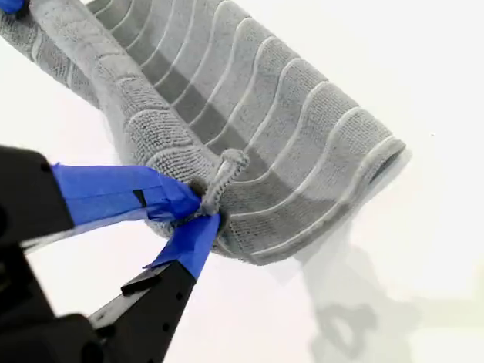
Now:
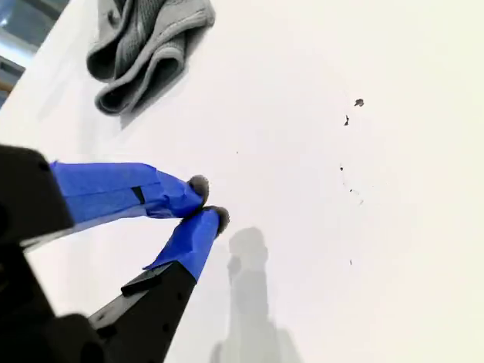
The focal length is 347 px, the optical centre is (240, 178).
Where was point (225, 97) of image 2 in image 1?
[382, 75]
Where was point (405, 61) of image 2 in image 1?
out of view
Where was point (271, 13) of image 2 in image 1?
out of view
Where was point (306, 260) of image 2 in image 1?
out of view
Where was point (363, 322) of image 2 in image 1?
out of view
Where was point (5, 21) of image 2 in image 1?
out of view
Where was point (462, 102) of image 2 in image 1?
out of view
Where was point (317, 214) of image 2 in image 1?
out of view
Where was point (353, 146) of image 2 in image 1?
out of view
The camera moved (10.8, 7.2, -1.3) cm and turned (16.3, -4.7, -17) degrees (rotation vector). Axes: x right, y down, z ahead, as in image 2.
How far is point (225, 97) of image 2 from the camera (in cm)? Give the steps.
In image 1: (382, 75)
Lens distortion: small
Without the rotation = (382, 75) rotated by (-16.3, 4.7, 17) degrees = (422, 224)
Shift in x = 422 - 225 = 197 px
Pixels from centre = 422 - 240 = 182 px
Depth = (focal length * move right - pixels from centre * move ahead) / shift = (347 * 10.8 - 182 * (-1.3)) / 197 = (3747.6 - (-236.6)) / 197 = 3984.2 / 197 = 20.2 cm
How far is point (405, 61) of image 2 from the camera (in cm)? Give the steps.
In image 1: out of view, so can't triangulate
Depth by eye: about 13.1 cm
